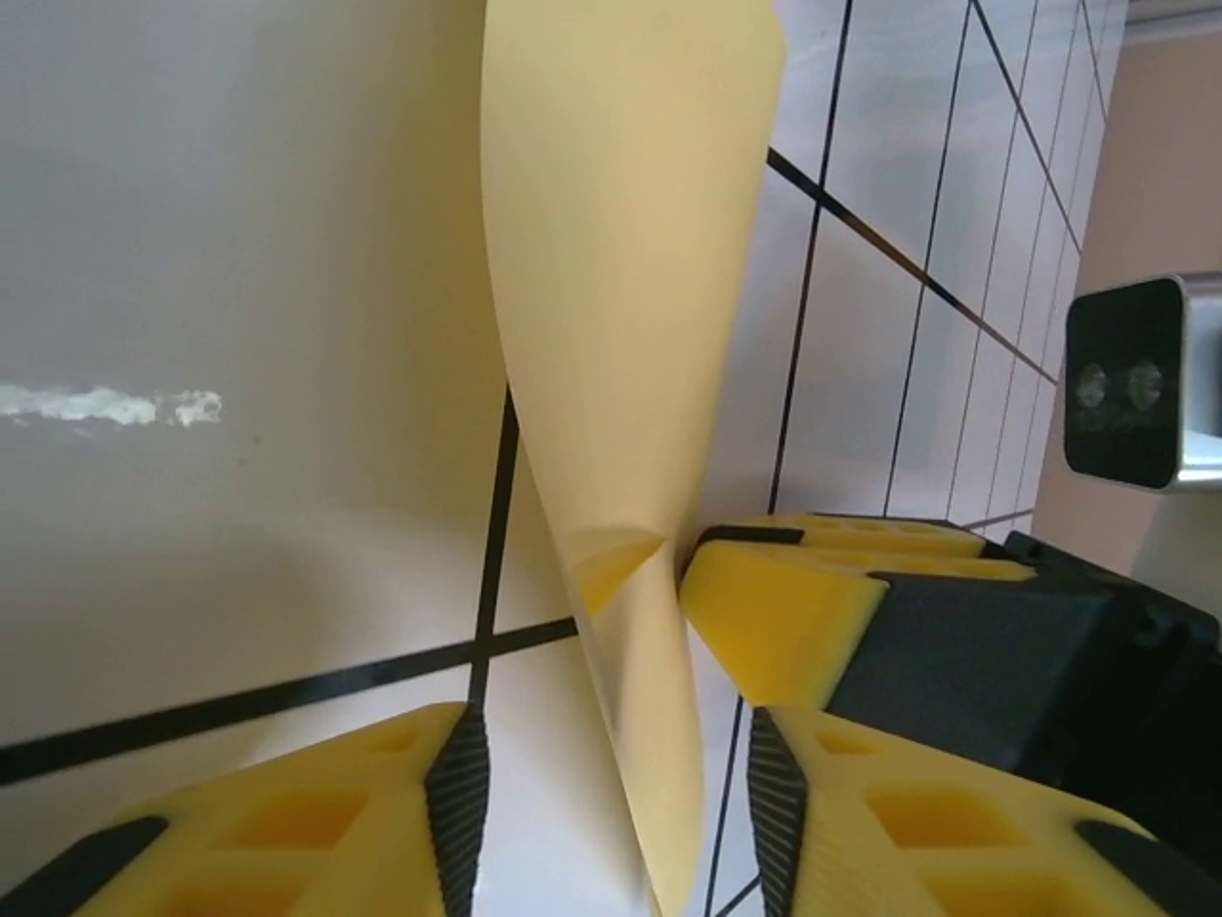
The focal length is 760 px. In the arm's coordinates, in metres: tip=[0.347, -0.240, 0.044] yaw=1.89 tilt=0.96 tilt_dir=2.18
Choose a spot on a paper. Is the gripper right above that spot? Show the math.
Paper: at (625, 115)
Where the gripper would land: (439, 662)
Offset right in the picture ≈ 0.042 m
Offset up in the picture ≈ 0.082 m
Picture right, in the arm's axes = (cos(yaw), sin(yaw)) = (cos(1.89), sin(1.89)) = (-0.314, 0.949)
Picture up, in the arm's axes = (-sin(yaw), cos(yaw)) = (-0.949, -0.314)
Move = offset right × picture right + offset up × picture up = 0.042 × (-0.314, 0.949) + 0.082 × (-0.949, -0.314) = (-0.091, 0.014) m
Goal = tip + move = (0.347, -0.240) + (-0.091, 0.014) = (0.256, -0.226) m
Length of the move = √((-0.091)² + 0.014²) = 0.092 m
Lined up (within 0.02 m)? 0.092 ≥ 0.02, so no
